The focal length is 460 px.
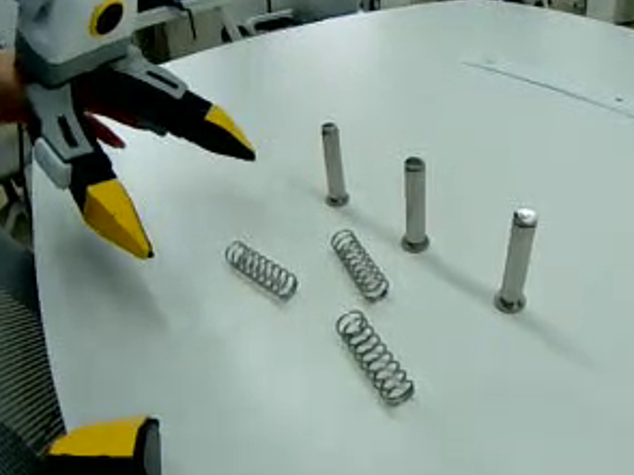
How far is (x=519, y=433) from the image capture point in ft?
0.558

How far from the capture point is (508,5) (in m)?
1.023

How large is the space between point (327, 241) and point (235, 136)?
0.321 feet

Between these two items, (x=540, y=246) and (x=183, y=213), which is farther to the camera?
(x=183, y=213)

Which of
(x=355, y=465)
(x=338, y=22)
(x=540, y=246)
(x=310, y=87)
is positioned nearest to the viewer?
(x=355, y=465)

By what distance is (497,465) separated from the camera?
16.1 cm

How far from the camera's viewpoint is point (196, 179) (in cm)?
39.2

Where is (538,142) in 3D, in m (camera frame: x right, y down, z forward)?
(0.200, -0.087, 0.374)

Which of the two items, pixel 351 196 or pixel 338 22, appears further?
pixel 338 22

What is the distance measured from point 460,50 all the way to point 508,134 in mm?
320

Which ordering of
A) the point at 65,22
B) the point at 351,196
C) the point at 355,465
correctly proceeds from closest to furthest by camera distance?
the point at 355,465, the point at 65,22, the point at 351,196

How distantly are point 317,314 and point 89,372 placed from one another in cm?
13.8

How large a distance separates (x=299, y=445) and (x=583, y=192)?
0.274m

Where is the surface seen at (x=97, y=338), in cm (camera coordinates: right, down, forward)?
(-13.6, 6.1, 25.1)

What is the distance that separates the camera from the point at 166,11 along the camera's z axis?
190.9 cm

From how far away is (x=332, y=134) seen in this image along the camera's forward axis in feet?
0.974

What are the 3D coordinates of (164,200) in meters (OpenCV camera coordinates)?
(-0.130, -0.029, 0.369)

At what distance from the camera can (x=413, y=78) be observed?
0.541 meters

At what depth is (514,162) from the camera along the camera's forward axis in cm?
34.9

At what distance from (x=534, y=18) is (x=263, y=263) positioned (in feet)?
3.045

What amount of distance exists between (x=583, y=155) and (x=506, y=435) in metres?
0.285

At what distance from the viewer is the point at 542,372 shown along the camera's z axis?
7.54 inches

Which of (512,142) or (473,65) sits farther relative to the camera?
(473,65)
